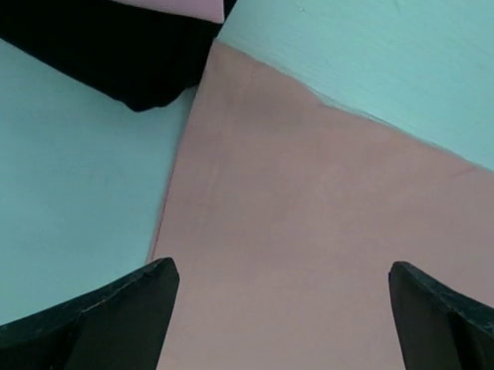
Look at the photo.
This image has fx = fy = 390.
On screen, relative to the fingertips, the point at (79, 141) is higher.
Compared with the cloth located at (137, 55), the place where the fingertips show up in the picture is lower.
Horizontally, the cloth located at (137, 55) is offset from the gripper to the left.
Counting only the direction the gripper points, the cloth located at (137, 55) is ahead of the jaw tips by 8.4 cm.
